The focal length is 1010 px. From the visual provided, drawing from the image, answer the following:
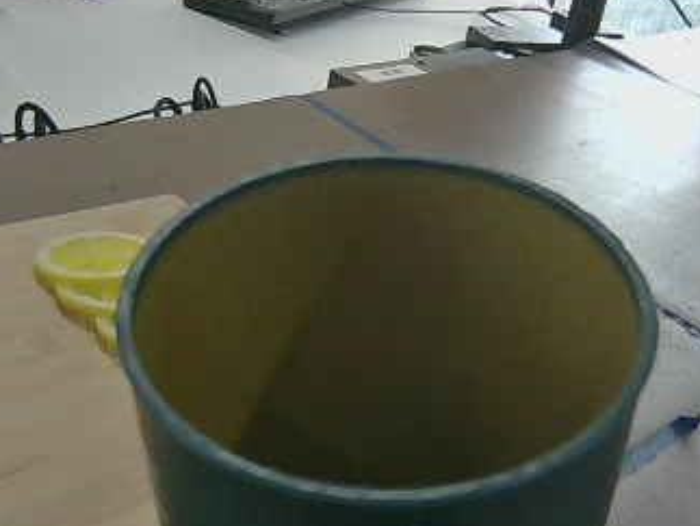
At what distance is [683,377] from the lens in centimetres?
53.5

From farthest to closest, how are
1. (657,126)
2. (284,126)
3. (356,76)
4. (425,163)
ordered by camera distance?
(356,76), (657,126), (284,126), (425,163)

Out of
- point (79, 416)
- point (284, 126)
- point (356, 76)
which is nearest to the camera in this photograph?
point (79, 416)

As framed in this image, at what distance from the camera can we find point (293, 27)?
1.269 m

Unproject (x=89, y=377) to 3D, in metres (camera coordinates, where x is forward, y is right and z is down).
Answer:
(0.420, -0.108, 0.048)

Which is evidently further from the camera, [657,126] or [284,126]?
[657,126]

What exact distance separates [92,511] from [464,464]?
19.9cm

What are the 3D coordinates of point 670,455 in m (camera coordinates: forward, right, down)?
(0.475, 0.150, 0.091)

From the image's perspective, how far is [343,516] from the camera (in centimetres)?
12.6

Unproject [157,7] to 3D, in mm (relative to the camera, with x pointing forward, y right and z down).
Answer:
(1240, -238, -316)

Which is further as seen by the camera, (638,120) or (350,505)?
(638,120)

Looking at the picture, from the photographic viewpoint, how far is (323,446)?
8.25 inches

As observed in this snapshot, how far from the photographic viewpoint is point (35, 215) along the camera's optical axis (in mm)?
554

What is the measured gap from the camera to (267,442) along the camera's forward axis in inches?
8.06

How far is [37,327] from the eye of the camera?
1.454 feet

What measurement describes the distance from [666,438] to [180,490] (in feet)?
1.282

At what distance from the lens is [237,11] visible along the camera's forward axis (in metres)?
1.245

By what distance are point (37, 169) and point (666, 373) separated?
1.240 ft

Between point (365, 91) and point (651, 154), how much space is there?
0.237 meters

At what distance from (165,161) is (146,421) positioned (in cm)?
51.2

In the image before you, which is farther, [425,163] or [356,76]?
[356,76]

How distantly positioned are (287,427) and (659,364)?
38.2 centimetres

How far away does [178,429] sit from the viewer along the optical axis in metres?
0.135
